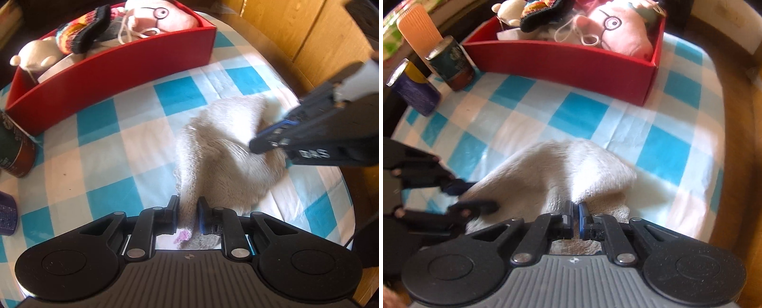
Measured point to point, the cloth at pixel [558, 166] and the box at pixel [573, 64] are 11.6 centimetres apart.
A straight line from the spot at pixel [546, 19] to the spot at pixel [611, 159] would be 19.4 centimetres long.
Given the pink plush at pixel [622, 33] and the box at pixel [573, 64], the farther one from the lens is the box.
